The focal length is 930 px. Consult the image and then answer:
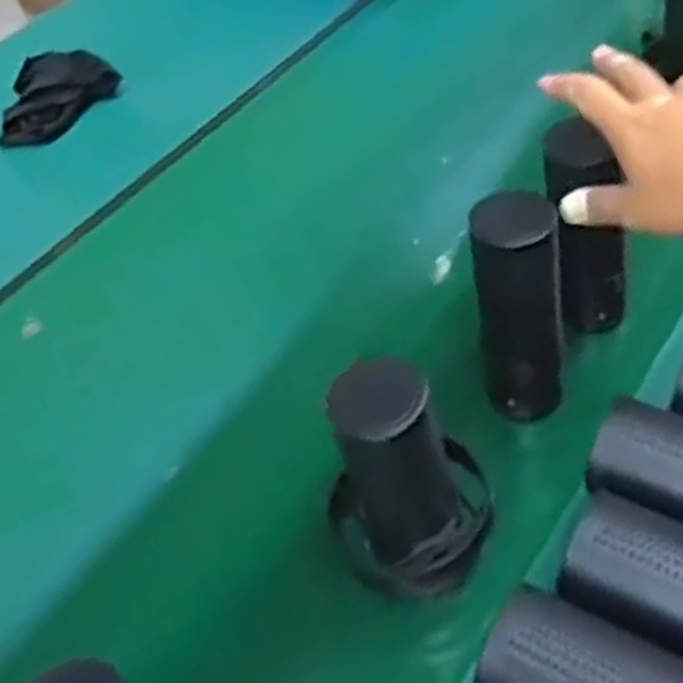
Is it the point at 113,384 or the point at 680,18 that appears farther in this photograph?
the point at 113,384

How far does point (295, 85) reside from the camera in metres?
1.034

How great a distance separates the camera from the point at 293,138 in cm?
104.0

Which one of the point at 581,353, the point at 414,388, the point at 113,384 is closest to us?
the point at 414,388

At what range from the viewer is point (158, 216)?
3.151ft

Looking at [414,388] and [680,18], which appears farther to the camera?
[680,18]

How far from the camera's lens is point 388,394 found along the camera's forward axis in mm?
493

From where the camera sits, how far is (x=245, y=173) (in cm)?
101.7

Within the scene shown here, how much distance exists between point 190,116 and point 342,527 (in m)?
0.600

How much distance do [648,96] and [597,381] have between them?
254 millimetres

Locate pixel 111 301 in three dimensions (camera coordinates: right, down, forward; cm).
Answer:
(-21.8, -4.1, 91.7)

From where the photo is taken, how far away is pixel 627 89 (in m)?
0.549

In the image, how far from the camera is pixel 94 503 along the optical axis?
2.822 ft

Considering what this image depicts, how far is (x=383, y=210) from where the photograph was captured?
108.5cm

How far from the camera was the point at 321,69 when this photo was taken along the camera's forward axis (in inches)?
41.09

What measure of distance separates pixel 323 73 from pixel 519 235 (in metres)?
0.560

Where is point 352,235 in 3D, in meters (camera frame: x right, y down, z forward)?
(0.014, -0.125, 1.073)

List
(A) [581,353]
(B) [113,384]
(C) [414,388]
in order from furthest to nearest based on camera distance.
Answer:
1. (B) [113,384]
2. (A) [581,353]
3. (C) [414,388]

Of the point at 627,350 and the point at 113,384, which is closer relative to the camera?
the point at 627,350

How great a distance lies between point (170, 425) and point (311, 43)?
45.5 centimetres

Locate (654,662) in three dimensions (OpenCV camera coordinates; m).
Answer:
(0.132, 0.134, 0.398)

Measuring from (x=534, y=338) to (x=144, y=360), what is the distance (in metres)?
0.447

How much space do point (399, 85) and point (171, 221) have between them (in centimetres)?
31.5
